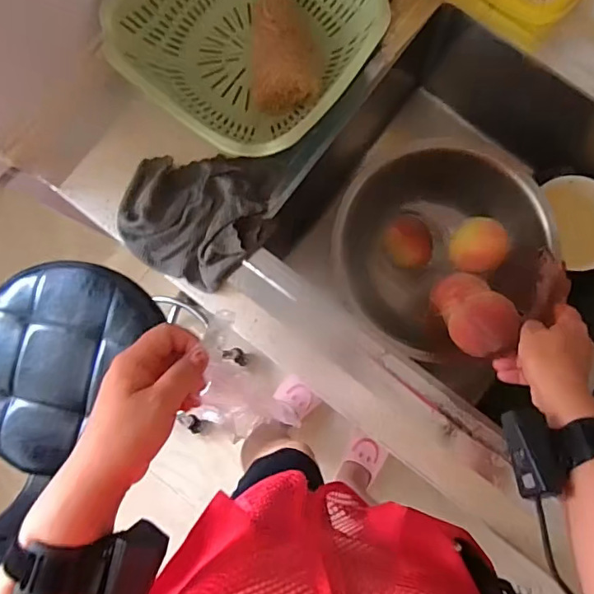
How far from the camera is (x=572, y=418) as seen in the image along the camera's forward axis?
42.6cm

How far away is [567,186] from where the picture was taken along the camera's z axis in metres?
0.715

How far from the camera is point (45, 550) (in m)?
0.331

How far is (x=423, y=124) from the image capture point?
2.615 ft

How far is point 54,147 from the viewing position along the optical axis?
1.977 ft

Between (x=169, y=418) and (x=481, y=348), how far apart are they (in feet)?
1.157

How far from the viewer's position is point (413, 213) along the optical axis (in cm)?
71.2

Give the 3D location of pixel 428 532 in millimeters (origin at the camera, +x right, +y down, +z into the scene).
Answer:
(115, 204, 430)

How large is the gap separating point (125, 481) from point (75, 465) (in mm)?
37

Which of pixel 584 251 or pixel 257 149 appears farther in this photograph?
pixel 584 251

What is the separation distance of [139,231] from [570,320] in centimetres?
48.0

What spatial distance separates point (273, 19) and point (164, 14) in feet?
0.434

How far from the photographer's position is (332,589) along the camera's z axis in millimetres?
351

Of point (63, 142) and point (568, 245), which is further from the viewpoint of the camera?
point (568, 245)

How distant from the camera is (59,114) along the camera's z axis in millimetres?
594

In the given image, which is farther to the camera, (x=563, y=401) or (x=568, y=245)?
(x=568, y=245)

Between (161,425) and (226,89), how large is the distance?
0.405 metres

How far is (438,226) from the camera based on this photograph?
0.717m

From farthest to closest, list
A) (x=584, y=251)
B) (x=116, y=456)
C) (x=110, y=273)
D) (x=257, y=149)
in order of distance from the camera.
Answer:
1. (x=110, y=273)
2. (x=584, y=251)
3. (x=257, y=149)
4. (x=116, y=456)

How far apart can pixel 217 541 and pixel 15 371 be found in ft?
1.721

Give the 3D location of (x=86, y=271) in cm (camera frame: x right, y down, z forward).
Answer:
(-33.2, -4.1, 79.7)

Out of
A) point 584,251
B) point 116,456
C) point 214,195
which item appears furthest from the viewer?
point 584,251

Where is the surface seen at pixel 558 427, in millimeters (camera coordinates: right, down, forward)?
(230, 115, 431)
